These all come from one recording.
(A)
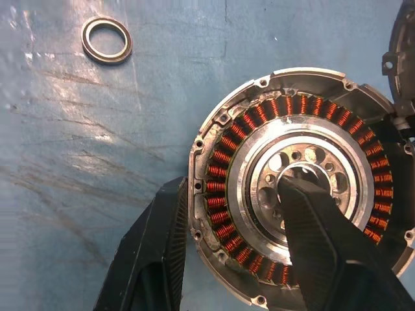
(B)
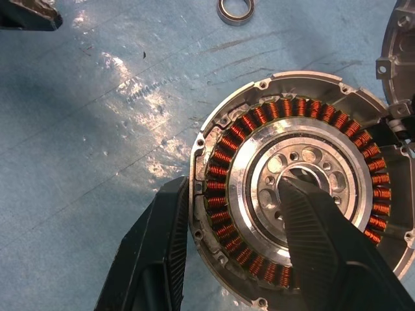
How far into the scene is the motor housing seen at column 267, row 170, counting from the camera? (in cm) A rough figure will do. Around 10 cm.
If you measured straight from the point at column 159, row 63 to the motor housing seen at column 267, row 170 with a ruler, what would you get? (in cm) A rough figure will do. The distance is about 8 cm.
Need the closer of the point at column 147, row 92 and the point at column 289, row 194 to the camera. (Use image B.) The point at column 289, row 194 is the nearer one.
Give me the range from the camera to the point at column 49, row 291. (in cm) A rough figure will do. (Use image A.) Maybe 9 cm.
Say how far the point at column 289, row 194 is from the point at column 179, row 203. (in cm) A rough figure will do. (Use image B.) Straight line: 4 cm.
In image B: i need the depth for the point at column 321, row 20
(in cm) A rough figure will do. The depth is 14 cm.
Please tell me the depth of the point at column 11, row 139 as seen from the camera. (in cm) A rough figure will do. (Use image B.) It's roughly 12 cm from the lens.
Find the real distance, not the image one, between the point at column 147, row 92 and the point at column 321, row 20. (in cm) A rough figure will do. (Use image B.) About 11 cm.
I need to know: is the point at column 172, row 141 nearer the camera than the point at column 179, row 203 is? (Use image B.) no
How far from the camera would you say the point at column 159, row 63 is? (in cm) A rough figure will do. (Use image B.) It's 13 cm away.
